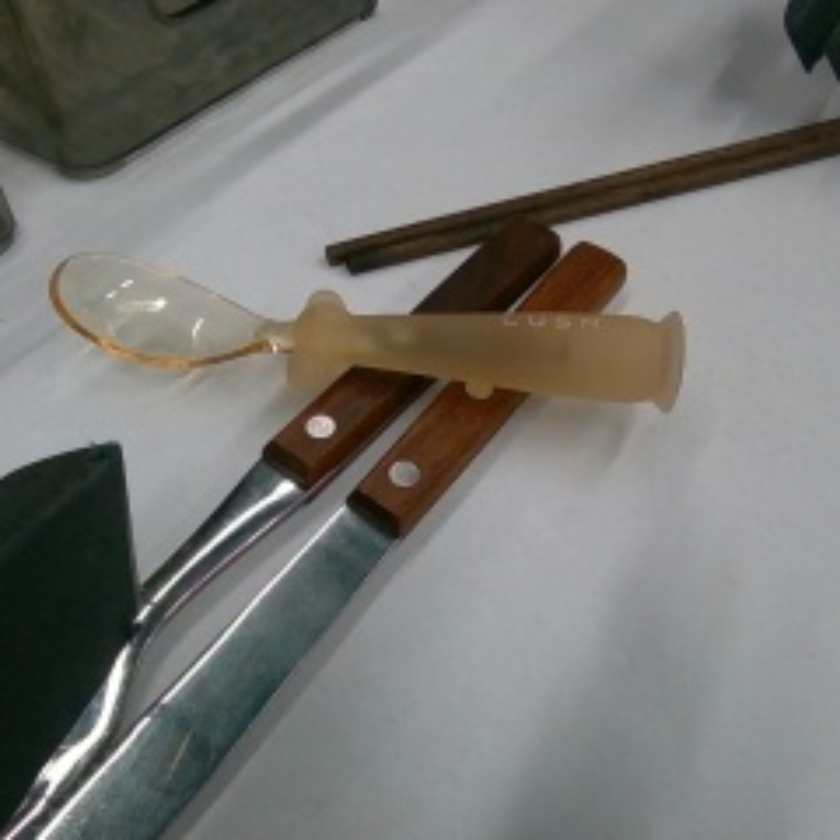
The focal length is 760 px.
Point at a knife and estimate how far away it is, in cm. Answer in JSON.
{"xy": [173, 750], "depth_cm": 11.8}
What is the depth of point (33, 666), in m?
0.065
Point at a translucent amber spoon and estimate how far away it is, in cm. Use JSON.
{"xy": [152, 316], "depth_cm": 16.1}
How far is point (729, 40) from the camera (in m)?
0.304
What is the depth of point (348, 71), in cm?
26.2
